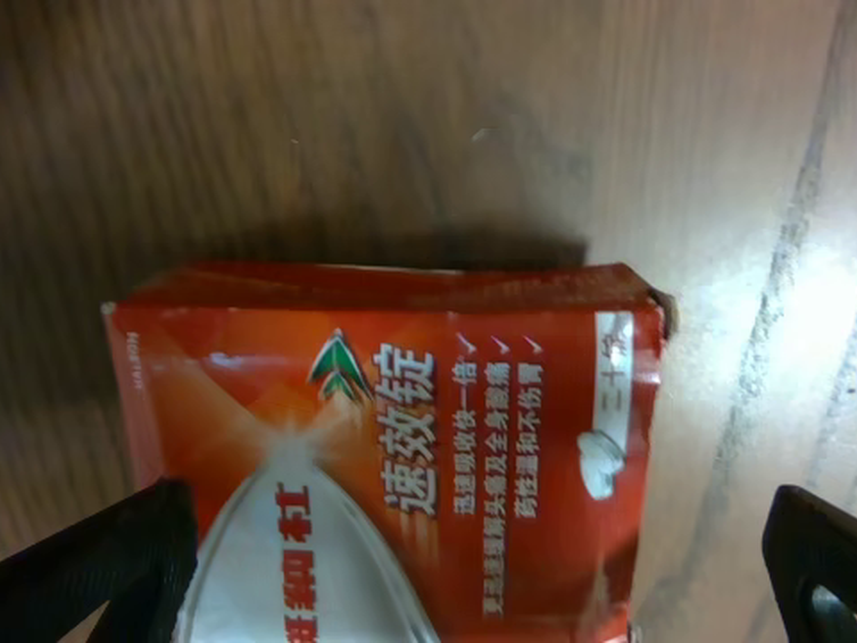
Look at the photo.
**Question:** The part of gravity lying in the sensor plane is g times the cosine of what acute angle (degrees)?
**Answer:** 74

